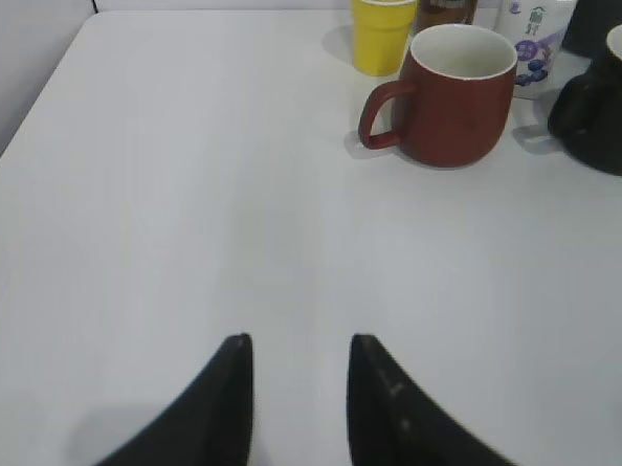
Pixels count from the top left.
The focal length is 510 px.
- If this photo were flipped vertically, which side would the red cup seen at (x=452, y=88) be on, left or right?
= right
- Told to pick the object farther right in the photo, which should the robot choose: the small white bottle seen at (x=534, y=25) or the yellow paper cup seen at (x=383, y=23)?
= the small white bottle
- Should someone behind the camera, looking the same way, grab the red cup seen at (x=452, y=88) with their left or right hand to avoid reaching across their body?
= right
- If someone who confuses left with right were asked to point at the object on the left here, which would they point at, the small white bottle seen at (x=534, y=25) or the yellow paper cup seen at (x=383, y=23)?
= the small white bottle
